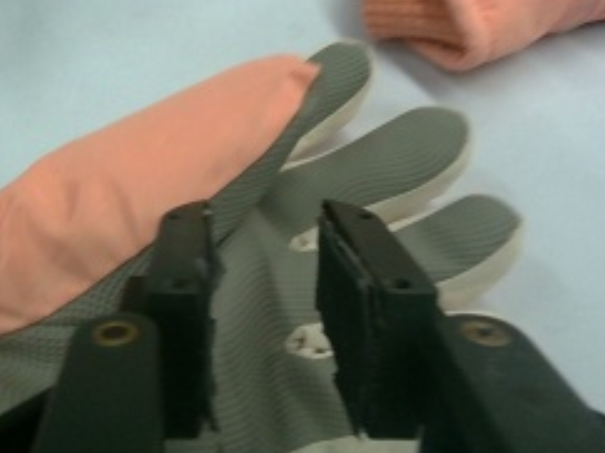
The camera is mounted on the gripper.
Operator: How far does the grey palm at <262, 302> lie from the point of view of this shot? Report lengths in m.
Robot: 0.158 metres
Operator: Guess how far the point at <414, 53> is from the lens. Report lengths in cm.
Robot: 22.4 centimetres
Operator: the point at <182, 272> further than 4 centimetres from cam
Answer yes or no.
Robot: yes
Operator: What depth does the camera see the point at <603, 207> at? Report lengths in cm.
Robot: 19.8 centimetres
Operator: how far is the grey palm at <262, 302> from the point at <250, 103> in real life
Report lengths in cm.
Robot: 6.4 centimetres
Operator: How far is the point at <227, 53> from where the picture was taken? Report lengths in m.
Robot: 0.216 metres
